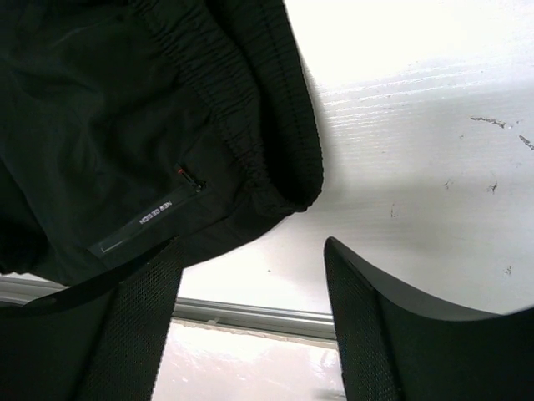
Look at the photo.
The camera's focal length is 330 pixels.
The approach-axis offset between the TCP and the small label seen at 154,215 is seven centimetres.
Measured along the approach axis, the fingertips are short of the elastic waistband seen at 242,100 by eight centimetres.
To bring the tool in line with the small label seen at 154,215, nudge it left.
